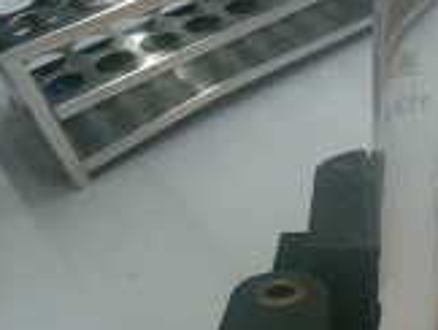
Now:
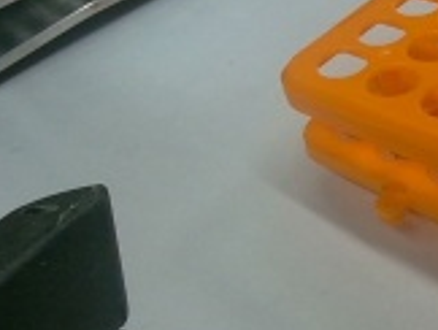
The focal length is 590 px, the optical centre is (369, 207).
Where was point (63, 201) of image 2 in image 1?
on the gripper
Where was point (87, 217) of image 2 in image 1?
on the gripper
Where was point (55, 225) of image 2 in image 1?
on the gripper
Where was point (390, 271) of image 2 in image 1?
out of view
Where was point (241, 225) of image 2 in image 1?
out of view
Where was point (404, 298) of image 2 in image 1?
out of view
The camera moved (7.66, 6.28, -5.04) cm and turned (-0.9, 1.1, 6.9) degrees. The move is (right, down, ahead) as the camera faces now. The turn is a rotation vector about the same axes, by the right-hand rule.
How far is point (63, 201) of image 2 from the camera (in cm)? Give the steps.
Same point in image 1: it moves with the camera, so can't triangulate
Depth by eye ≈ 8.0 cm
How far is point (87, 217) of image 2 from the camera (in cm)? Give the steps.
Same point in image 1: it moves with the camera, so can't triangulate
Depth by eye ≈ 7.8 cm
